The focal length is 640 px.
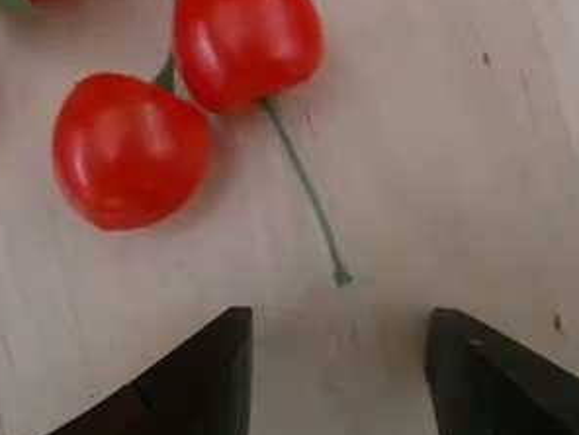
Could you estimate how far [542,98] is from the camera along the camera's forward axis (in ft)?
0.35

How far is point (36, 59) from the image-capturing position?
0.12m

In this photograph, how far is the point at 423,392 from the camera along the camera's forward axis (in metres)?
0.11

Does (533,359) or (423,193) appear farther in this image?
(423,193)

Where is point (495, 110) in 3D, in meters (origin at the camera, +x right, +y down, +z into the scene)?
(0.035, -0.018, 0.109)

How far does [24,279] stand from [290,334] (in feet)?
0.16

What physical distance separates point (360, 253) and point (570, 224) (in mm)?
35

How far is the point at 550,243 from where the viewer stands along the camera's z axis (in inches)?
4.20

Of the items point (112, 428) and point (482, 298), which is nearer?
point (112, 428)

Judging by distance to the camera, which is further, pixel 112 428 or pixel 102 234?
pixel 102 234

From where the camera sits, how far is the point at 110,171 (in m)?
0.10

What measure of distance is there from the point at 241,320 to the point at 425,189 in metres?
0.04

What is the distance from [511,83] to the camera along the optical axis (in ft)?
0.36

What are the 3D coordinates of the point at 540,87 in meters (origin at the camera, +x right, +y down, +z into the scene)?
(0.043, -0.022, 0.108)

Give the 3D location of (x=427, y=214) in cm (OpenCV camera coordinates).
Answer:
(2.4, 0.0, 10.9)

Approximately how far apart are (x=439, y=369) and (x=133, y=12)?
82 millimetres

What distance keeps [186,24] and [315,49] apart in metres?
0.02

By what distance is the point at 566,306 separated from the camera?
10.6cm

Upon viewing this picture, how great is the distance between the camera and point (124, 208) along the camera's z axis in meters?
0.10

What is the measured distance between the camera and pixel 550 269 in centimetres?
10.6

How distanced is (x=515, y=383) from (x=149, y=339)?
2.55 inches
